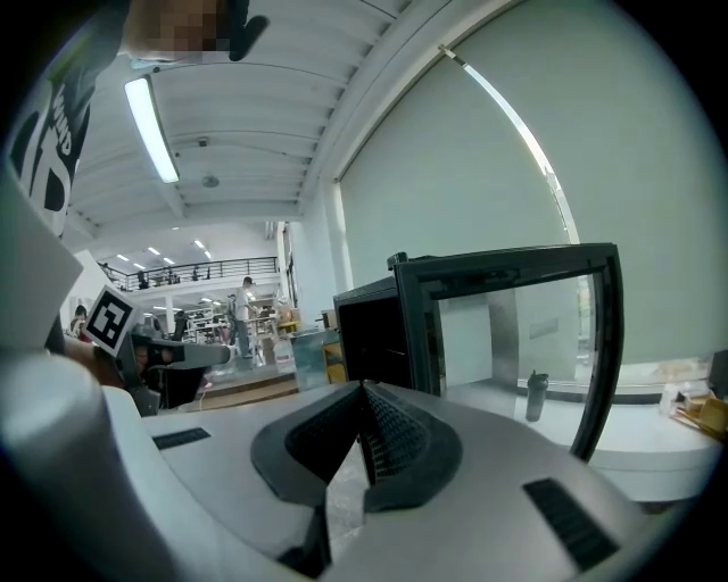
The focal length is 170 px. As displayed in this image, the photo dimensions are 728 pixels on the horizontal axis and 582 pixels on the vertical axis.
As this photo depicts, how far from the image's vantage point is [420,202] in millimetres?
1098

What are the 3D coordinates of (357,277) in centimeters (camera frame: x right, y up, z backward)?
(-7.5, 15.7, -189.1)

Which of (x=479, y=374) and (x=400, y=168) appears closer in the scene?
(x=479, y=374)

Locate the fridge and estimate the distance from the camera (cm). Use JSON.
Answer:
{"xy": [375, 331], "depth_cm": 53.7}

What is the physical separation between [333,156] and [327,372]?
243.1 cm

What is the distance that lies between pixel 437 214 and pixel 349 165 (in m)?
1.503

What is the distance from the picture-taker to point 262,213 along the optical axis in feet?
8.515

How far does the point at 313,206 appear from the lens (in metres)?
2.380

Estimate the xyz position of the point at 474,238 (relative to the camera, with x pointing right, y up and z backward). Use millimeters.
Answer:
(601, 294, -821)

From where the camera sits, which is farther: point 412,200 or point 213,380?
point 213,380

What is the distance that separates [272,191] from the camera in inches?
95.30

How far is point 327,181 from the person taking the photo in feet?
6.676

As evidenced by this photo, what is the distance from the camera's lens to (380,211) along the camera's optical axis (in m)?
1.463

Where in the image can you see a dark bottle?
[536, 396]

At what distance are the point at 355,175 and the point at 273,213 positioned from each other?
179.0cm

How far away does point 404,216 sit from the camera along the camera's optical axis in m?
1.237

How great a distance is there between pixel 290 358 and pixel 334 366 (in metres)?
1.077

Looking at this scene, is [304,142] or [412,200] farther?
[304,142]

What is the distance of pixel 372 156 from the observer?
4.806ft
